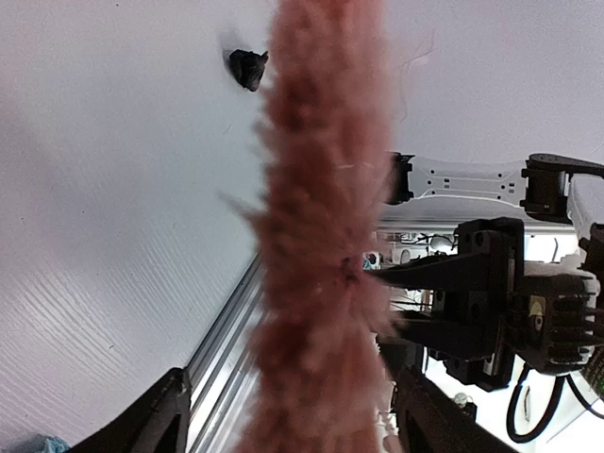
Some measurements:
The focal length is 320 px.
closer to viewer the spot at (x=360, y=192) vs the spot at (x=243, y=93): the spot at (x=360, y=192)
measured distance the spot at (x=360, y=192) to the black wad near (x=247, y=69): 26.7cm
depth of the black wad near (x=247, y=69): 32.2cm
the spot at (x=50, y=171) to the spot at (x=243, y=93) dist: 23.9cm
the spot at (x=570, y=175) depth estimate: 33.2cm
